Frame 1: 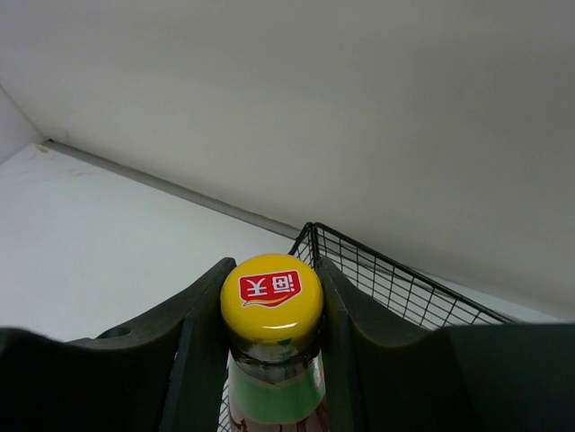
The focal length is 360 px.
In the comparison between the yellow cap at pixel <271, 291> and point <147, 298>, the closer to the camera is the yellow cap at pixel <271, 291>.
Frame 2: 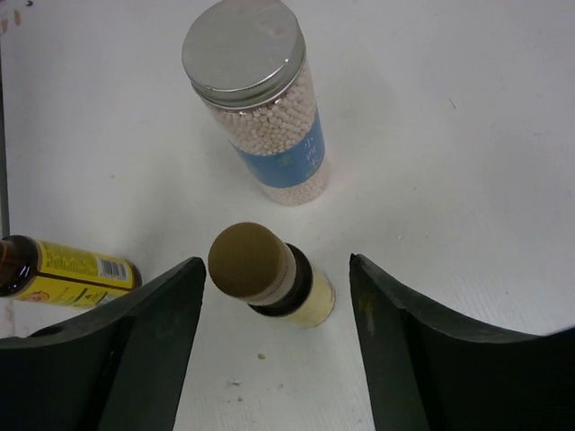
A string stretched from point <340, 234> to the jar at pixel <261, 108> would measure 0.135 metres.
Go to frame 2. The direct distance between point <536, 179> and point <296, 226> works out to 0.179 metres.
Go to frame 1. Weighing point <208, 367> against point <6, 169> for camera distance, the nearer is point <208, 367>.
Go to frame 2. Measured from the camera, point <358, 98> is 0.307 metres away.
